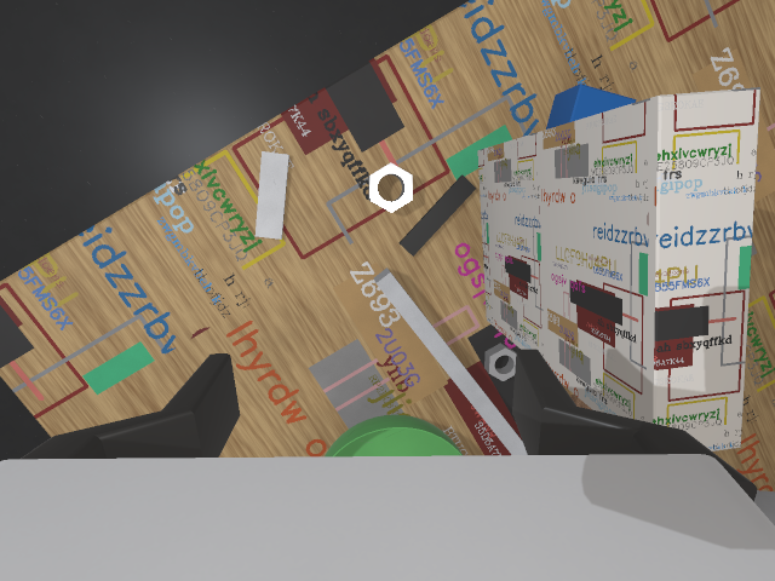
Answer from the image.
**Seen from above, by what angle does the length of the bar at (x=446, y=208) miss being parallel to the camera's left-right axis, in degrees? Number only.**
47

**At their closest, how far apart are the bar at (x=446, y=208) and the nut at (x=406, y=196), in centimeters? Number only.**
1.7

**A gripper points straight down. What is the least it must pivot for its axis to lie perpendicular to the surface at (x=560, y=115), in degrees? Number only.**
90

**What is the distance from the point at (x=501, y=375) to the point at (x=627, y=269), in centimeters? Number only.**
22.9

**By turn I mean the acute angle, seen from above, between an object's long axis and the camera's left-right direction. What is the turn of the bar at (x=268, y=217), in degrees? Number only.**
83

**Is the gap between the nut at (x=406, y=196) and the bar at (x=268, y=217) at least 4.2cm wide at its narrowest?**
Yes.

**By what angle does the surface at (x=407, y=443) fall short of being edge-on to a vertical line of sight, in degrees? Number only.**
90

